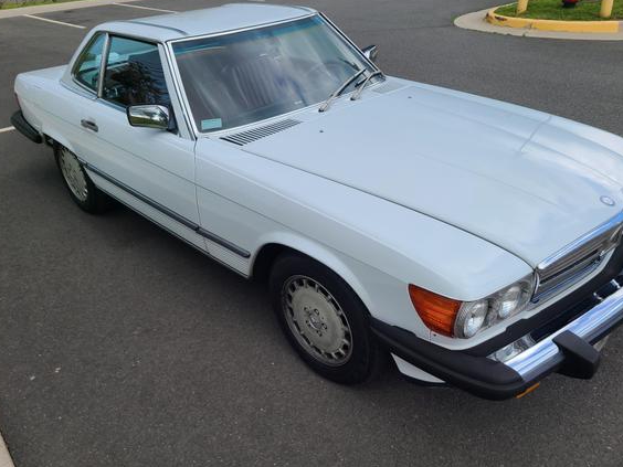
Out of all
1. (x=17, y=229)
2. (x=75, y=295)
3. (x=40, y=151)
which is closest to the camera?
(x=75, y=295)

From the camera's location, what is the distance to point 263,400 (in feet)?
8.77

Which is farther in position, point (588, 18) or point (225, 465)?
point (588, 18)

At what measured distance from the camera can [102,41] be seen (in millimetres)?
3905

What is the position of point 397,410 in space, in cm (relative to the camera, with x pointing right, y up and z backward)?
(41, -84, -255)

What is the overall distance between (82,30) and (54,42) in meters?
1.47

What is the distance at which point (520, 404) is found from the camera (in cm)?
253

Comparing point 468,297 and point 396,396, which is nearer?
point 468,297

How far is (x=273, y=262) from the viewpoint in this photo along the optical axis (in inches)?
111

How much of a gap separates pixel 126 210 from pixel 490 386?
140 inches

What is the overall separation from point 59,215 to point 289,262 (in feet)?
9.44

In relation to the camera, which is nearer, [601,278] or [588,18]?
[601,278]

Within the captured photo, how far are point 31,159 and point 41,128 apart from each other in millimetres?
1455

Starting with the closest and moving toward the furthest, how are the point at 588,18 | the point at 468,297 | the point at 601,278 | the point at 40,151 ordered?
the point at 468,297, the point at 601,278, the point at 40,151, the point at 588,18

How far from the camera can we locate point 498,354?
206cm

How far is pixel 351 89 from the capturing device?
11.2ft

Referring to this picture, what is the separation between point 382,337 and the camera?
7.25 ft

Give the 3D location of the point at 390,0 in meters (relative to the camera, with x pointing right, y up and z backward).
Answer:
(2.22, 6.54, -14.85)

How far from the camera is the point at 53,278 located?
3.75 m

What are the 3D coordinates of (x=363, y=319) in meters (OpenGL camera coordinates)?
(0.23, -0.37, -2.32)

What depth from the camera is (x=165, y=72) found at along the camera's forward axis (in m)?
3.09

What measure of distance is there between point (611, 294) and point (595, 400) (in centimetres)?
54

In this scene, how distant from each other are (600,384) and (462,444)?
79 centimetres
